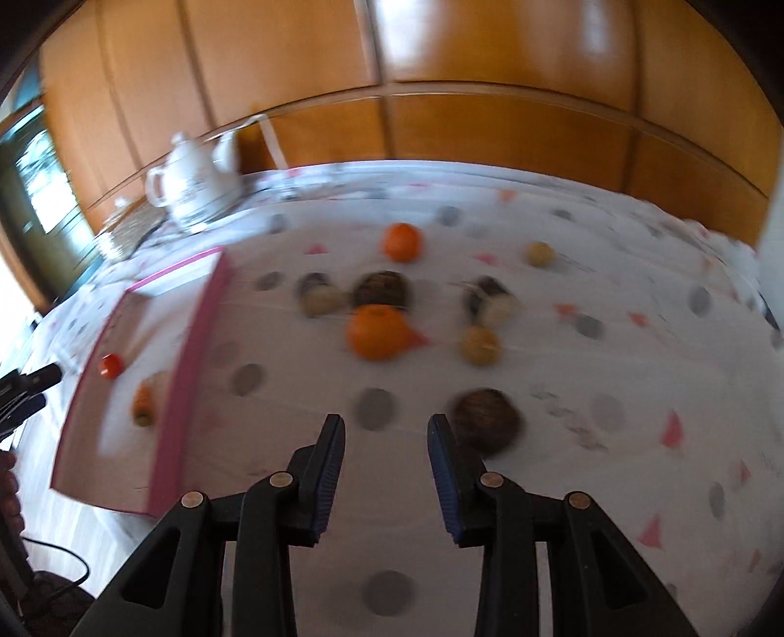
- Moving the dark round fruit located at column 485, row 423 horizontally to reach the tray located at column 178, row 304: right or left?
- Left
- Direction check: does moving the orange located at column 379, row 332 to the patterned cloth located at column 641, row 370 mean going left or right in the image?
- Right
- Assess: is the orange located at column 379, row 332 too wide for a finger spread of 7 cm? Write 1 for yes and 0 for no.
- 0
